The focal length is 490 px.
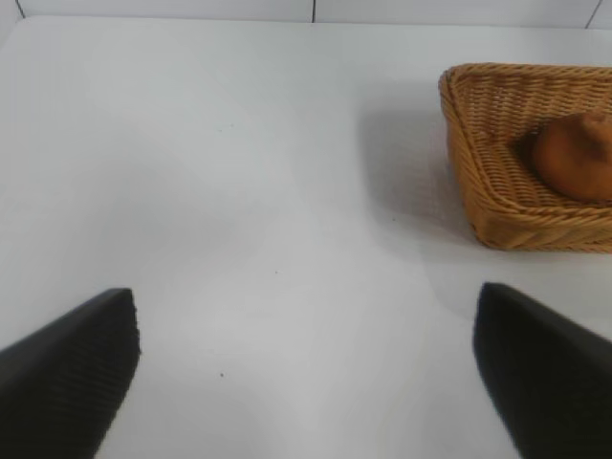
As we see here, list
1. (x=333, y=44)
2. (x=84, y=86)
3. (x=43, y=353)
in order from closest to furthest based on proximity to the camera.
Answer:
(x=43, y=353)
(x=84, y=86)
(x=333, y=44)

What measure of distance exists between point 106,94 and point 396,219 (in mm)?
352

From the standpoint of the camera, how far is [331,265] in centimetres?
43.3

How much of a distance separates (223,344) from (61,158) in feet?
0.865

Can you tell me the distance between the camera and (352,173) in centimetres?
50.6

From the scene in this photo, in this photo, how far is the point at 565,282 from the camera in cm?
43.7

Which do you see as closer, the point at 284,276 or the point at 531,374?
the point at 531,374

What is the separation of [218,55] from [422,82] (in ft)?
0.834

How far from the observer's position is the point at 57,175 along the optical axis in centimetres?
48.0

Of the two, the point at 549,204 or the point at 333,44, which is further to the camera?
the point at 333,44

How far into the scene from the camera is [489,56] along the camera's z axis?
652 mm

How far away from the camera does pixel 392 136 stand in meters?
0.544

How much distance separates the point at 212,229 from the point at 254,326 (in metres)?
0.106

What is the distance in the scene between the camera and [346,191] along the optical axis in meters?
0.489

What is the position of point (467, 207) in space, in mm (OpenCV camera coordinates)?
(140, -8, 447)

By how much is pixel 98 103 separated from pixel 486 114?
1.365ft

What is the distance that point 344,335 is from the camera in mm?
393

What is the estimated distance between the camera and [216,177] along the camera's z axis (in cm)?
49.1

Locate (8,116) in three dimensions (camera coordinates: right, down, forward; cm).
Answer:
(-32.1, -10.6, 52.7)

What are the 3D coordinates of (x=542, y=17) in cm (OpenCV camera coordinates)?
(32.2, -27.8, 69.5)

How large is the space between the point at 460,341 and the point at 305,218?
173 millimetres

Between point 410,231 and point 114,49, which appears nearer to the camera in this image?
point 410,231

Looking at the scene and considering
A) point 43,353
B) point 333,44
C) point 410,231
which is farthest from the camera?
point 333,44
